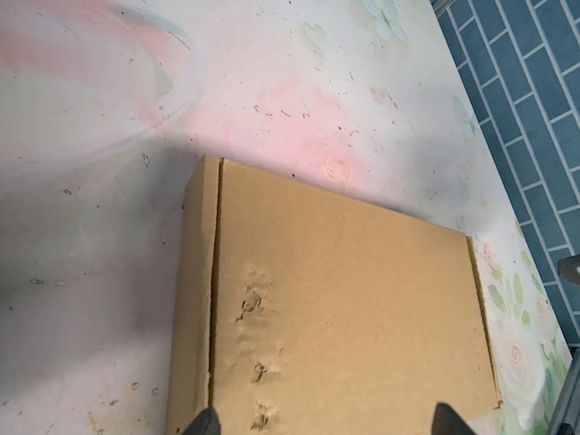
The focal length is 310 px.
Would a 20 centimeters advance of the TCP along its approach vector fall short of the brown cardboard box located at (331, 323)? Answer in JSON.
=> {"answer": false}
